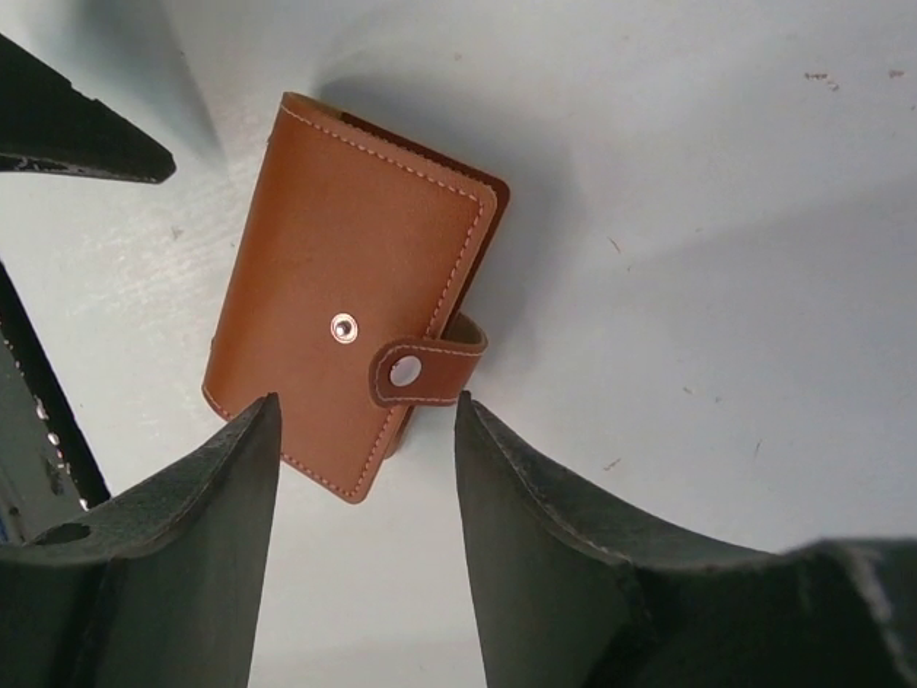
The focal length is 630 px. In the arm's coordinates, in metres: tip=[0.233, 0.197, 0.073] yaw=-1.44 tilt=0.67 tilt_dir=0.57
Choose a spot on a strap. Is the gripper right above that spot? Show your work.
Strap: at (420, 373)
Where the gripper would land: (394, 376)
Error right in the image ≈ 0.006 m
Error up in the image ≈ -0.001 m
Image right, in the arm's axes = (cos(yaw), sin(yaw)) = (cos(-1.44), sin(-1.44)) = (0.130, -0.991)
Image up, in the arm's axes = (-sin(yaw), cos(yaw)) = (0.991, 0.130)
Move = error right * image right + error up * image up = 0.006 * (0.130, -0.991) + (-0.001) * (0.991, 0.130) = (0.000, -0.006) m
Target = tip + move = (0.233, 0.197) + (0.000, -0.006) = (0.233, 0.191) m
Distance to move = sqrt(0.000^2 + (-0.006)^2) = 0.006 m
Lined up (within 0.02 m)? 0.006 < 0.02, so yes
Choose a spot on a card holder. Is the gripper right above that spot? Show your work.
Card holder: at (343, 334)
Where the gripper would land: (394, 376)
Error right in the image ≈ -0.018 m
Error up in the image ≈ 0.007 m
Image right, in the arm's axes = (cos(yaw), sin(yaw)) = (cos(-1.44), sin(-1.44)) = (0.130, -0.991)
Image up, in the arm's axes = (-sin(yaw), cos(yaw)) = (0.991, 0.130)
Move = error right * image right + error up * image up = -0.018 * (0.130, -0.991) + 0.007 * (0.991, 0.130) = (0.005, 0.019) m
Target = tip + move = (0.233, 0.197) + (0.005, 0.019) = (0.238, 0.216) m
Distance to move = sqrt(0.005^2 + 0.019^2) = 0.01965 m
Lined up (within 0.02 m)? 0.01965 < 0.02, so yes
